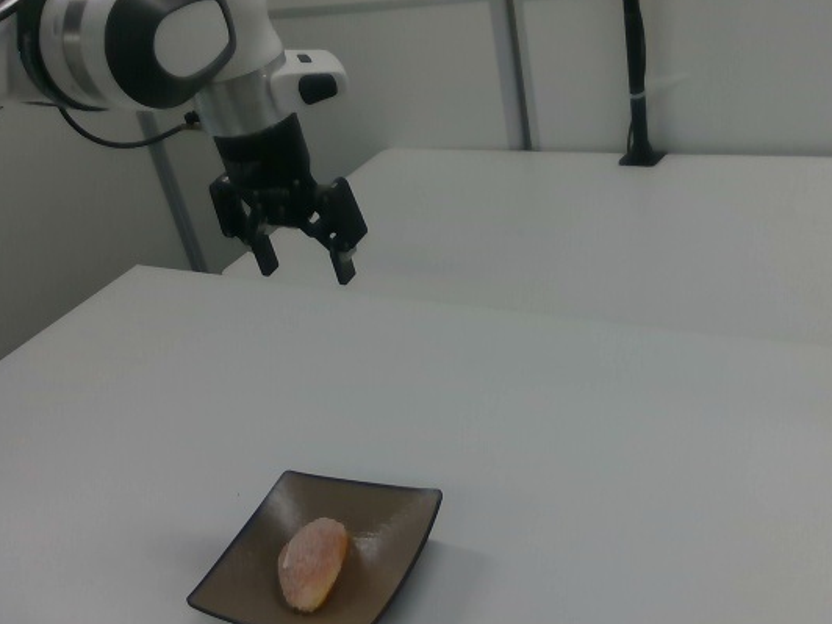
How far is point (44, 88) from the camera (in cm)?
72.1
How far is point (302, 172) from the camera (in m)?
0.836
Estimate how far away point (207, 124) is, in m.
0.794
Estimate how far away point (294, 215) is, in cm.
85.4
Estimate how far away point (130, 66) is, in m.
0.665
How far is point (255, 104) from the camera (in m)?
0.775
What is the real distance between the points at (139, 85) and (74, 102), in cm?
8.4
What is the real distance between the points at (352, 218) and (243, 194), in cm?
10.7
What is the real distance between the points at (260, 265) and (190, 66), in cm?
26.9
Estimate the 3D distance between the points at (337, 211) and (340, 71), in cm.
11.9
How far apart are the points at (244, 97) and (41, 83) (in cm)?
15.2
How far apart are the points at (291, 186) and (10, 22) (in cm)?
25.2
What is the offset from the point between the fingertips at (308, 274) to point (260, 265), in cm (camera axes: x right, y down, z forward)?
-4.8, -1.0, 0.5
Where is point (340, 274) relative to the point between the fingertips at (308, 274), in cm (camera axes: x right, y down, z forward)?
3.4, 0.3, -3.7
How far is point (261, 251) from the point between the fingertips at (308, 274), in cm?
5.1
